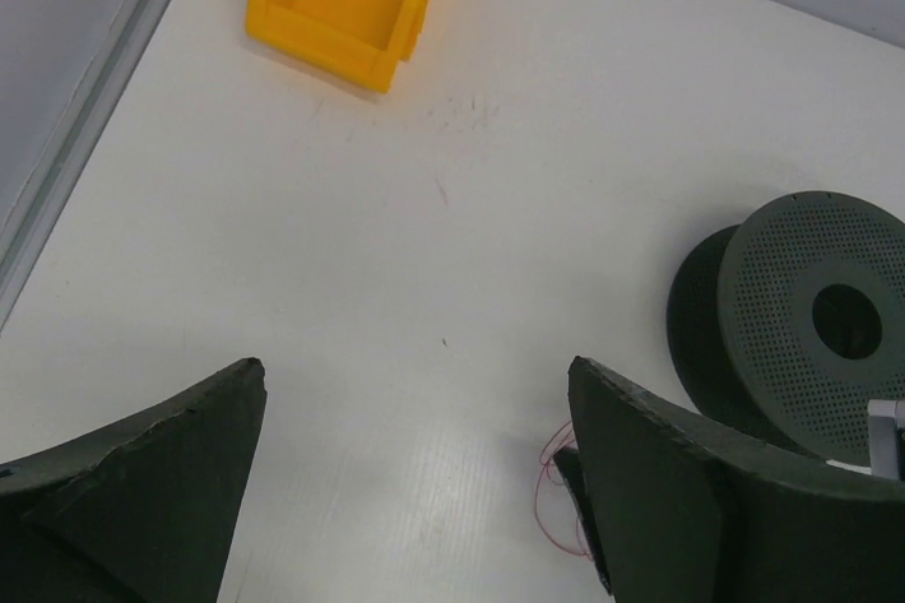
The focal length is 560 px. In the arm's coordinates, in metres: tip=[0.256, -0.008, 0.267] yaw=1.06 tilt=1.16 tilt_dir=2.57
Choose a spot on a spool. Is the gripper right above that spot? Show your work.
Spool: at (827, 316)
Spot straight below the gripper: (372, 428)
Offset right in the image ~ 0.343 m
Offset up in the image ~ 0.085 m
Image right, in the arm's axes = (cos(yaw), sin(yaw)) = (cos(1.06), sin(1.06)) = (0.489, 0.872)
Image up, in the arm's axes = (-sin(yaw), cos(yaw)) = (-0.872, 0.489)
Move = offset right * image right + offset up * image up = 0.343 * (0.489, 0.872) + 0.085 * (-0.872, 0.489) = (0.094, 0.341) m
Goal = tip + move = (0.256, -0.008) + (0.094, 0.341) = (0.350, 0.333) m
Length of the move = sqrt(0.094**2 + 0.341**2) = 0.354 m
Lined up (within 0.02 m)? 0.354 >= 0.02, so no
